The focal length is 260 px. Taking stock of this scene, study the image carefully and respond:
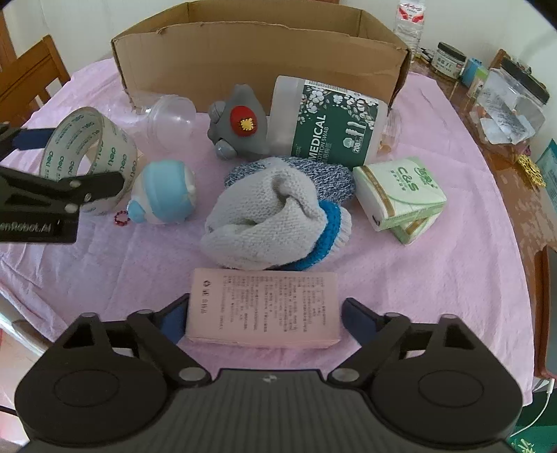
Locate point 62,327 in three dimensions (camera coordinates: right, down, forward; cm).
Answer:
(-14.9, 6.3, 13.3)

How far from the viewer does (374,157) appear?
6.82 inches

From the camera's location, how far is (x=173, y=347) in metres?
0.067

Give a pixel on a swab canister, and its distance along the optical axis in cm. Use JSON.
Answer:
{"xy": [331, 122], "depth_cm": 16.5}

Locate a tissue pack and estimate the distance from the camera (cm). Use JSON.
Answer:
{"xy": [400, 195], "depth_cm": 15.5}

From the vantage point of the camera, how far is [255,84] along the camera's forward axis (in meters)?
0.217

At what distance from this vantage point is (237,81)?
0.215 metres

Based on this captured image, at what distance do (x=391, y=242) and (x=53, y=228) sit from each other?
21.2 cm

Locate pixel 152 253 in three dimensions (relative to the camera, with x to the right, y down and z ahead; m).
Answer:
(-0.084, 0.011, 0.171)

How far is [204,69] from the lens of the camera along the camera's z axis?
8.00 inches

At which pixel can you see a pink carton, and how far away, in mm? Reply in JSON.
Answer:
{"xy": [265, 307], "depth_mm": 118}

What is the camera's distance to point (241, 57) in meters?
0.190

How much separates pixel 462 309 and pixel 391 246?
7.9 centimetres

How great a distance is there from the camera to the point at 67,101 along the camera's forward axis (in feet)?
0.971

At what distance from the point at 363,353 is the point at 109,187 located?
0.549ft

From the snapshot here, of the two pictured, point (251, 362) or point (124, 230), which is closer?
point (251, 362)

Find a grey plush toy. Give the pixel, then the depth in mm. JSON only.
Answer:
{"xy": [240, 125], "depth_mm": 152}

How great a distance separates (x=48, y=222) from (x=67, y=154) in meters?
0.139

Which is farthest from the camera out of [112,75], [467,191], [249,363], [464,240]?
[112,75]

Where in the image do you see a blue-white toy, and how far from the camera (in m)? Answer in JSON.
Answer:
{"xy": [167, 195], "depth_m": 0.154}

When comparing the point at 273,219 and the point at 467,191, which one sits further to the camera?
the point at 467,191

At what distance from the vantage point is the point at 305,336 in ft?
0.368
